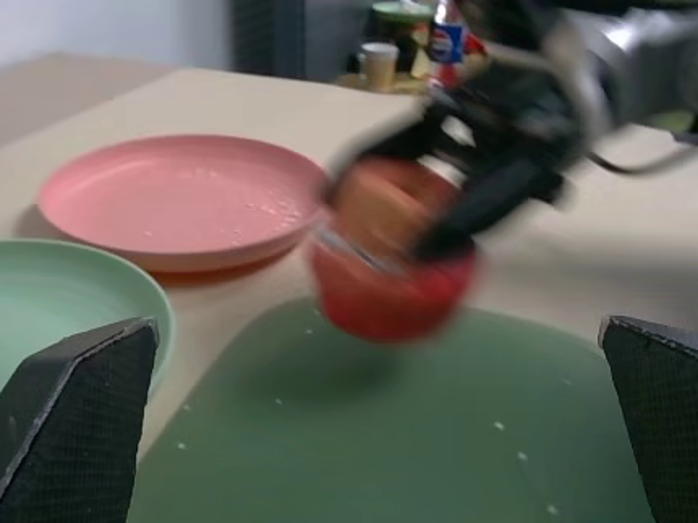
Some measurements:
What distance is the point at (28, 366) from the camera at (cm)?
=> ~7.3 centimeters
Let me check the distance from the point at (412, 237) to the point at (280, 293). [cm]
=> ~13.1 centimeters
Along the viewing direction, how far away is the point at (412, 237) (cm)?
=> ~24.9 centimeters
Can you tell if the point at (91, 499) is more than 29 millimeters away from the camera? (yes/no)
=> Yes
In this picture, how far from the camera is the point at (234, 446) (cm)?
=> ~25.5 centimeters
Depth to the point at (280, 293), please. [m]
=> ~0.360 meters
